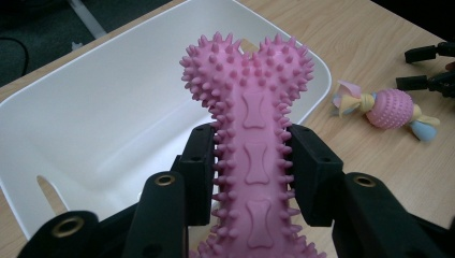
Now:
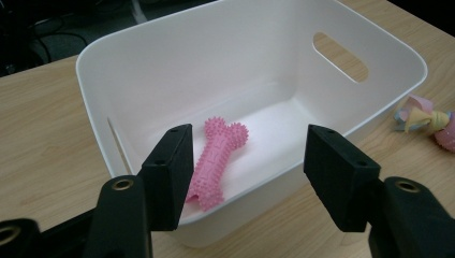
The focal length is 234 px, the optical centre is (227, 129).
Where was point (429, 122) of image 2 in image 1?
[359, 104]
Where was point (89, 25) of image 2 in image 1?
[23, 24]
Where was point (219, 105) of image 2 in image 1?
[165, 120]
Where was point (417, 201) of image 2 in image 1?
on the gripper
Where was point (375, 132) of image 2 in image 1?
[315, 120]
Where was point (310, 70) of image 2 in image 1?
hidden
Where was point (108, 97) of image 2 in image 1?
[38, 149]
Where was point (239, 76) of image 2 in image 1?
[179, 88]
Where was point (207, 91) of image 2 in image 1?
[149, 110]
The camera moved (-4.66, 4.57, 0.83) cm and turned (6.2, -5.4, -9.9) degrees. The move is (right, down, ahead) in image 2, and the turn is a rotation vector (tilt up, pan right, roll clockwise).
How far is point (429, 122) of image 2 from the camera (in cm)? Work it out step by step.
Same point in image 1: (359, 104)
Lens distortion: small
Corrected for the turn = (359, 104) rotated by (-6.2, 5.4, 9.9) degrees = (390, 155)
Disparity in x = 390 - 429 = -39 px
Pixels from centre = 390 - 227 = 163 px
Depth = (focal length * move right - pixels from centre * move ahead) / disparity = (234 * (-4.66) - 163 * 0.83) / (-39) = (-1090.44 - 135.29) / (-39) = -1225.73 / (-39) = 31.4 cm
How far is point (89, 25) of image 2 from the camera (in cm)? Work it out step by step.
Same point in image 1: (23, 24)
Lens distortion: small
Corrected for the turn = (23, 24) rotated by (-6.2, 5.4, 9.9) degrees = (83, 31)
Disparity in x = 83 - 89 = -6 px, too small to triangulate
Estimated depth ~ 161.1 cm
